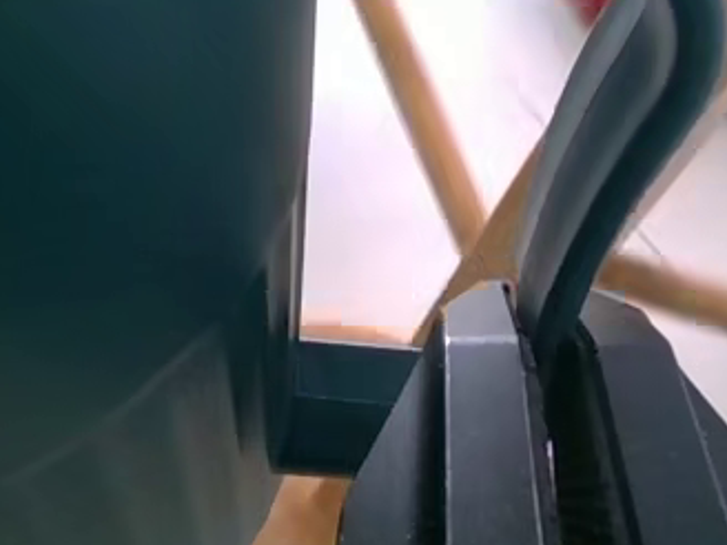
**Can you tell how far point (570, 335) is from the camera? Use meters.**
I'd say 0.079 m.

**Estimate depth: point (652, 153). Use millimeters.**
Around 65 mm.

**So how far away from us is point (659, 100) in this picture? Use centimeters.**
6.2 cm or so.

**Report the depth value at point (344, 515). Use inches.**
2.6 in from the camera.

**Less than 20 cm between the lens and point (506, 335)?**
yep

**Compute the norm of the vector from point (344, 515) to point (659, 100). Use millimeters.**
The distance is about 38 mm.

